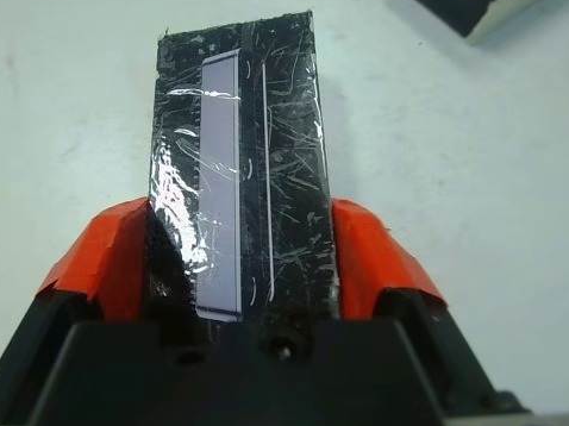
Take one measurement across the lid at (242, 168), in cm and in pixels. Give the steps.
Real size ~ 5.6 cm
Edge pixels: (151, 173), (324, 164)
Size in pixels = sqrt((324 - 151)**2 + (173 - 164)**2) = 173 px
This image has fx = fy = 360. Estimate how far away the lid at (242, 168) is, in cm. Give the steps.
Depth = focal length * real size / size in pixels = 360 * 5.6 / 173 = 11.7 cm
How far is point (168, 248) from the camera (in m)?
0.110
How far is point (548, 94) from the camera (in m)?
0.130
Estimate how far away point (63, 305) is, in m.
0.075
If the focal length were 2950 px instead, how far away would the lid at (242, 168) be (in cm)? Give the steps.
Depth = focal length * real size / size in pixels = 2950 * 5.6 / 173 = 95.5 cm
